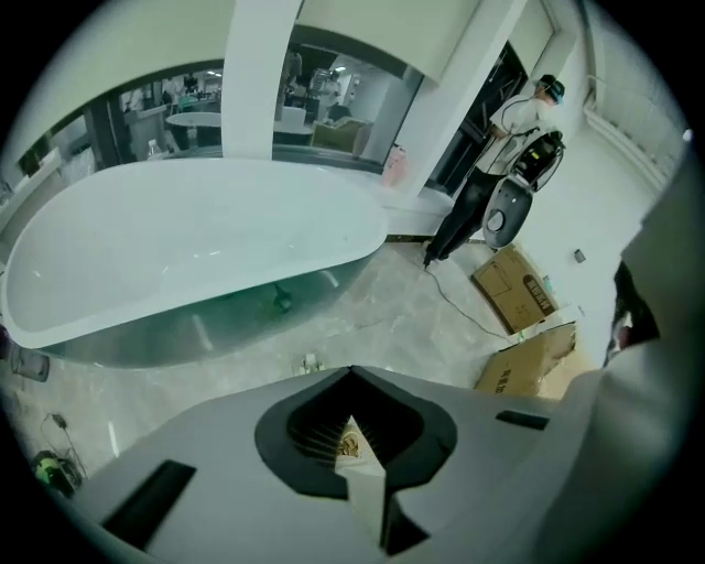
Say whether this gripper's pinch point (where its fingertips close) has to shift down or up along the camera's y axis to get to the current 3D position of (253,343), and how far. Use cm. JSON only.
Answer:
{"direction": "down", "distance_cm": 21.8}

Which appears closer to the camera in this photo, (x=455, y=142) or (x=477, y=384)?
(x=477, y=384)

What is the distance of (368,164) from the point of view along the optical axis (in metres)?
1.019

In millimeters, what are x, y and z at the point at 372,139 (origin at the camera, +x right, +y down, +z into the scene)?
(141, -980, 923)

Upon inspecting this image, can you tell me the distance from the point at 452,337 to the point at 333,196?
1.129m

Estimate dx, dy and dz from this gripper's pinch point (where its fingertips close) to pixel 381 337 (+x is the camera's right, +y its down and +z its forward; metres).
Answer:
(0.152, 0.243, 0.765)

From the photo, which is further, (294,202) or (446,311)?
(446,311)

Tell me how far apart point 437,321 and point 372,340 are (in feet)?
1.724

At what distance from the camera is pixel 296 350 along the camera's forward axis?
71.3 centimetres

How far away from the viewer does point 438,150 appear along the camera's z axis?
74.1 centimetres

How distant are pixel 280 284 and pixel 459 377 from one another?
1.167 metres

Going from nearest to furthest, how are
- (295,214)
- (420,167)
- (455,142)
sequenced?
(295,214) < (420,167) < (455,142)

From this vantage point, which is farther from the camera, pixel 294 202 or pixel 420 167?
pixel 420 167

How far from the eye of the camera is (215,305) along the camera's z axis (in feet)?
0.792

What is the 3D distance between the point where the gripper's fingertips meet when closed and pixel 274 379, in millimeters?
709

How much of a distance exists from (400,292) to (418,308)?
0.531ft

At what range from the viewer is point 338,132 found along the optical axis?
0.826m

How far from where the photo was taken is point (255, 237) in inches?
28.03

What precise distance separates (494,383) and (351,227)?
1.205m

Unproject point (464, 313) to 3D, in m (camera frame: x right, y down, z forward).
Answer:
(0.902, 0.243, 1.186)

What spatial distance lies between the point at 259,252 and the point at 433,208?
124.9 centimetres

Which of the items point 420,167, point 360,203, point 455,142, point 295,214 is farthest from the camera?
point 455,142

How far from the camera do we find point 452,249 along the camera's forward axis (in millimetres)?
1295

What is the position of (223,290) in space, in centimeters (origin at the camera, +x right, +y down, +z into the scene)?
(-20.6, 1.1, 22.8)

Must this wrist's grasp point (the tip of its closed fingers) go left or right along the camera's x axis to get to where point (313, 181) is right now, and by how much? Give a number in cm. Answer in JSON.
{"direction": "left", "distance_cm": 17.2}

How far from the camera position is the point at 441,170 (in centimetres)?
134.9

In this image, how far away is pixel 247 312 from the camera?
33.0cm
